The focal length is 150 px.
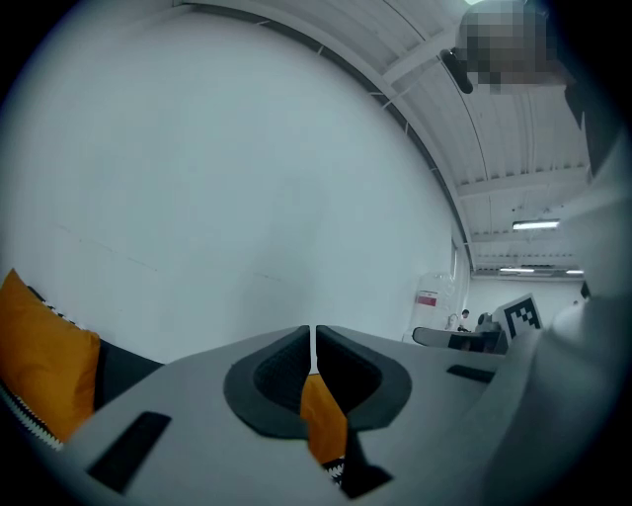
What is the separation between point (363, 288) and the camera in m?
0.63

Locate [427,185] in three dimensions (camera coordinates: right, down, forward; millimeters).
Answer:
(1083, -653, 1131)

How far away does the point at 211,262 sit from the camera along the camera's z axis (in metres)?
0.35

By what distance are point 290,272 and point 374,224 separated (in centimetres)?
47.4

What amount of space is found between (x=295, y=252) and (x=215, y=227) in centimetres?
24.7

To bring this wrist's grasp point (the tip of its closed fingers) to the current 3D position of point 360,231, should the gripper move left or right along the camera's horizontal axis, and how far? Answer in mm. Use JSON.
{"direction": "right", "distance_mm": 206}

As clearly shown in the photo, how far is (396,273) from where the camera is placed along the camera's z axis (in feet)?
2.55

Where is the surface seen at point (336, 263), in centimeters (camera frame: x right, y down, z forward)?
(9.1, 3.4, 56.0)

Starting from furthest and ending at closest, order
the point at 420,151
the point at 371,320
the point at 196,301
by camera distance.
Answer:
the point at 420,151 > the point at 371,320 > the point at 196,301

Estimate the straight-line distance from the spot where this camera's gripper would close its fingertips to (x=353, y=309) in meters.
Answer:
0.55

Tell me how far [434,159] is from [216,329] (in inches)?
78.29

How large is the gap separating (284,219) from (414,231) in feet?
3.00

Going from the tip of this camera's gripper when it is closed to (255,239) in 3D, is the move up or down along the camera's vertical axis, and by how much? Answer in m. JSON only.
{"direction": "up", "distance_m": 0.096}

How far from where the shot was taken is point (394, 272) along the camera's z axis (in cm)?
76.6

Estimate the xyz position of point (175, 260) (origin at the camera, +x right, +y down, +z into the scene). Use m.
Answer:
(-0.350, 0.015, 0.303)

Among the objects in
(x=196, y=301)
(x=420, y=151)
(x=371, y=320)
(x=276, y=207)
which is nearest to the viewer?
(x=196, y=301)

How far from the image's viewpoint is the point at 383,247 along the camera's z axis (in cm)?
71.7

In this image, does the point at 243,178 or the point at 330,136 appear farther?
the point at 330,136

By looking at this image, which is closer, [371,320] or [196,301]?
[196,301]

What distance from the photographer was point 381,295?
703 mm

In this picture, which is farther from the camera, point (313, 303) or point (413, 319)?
point (413, 319)

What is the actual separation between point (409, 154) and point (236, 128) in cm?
129.6

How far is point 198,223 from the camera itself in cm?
33.5

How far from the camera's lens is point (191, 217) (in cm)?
32.4

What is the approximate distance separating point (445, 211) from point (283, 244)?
205.6 cm

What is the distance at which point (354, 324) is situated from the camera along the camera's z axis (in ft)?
1.98

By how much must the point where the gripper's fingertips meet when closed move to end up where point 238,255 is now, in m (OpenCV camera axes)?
(-0.212, -0.051, 0.279)
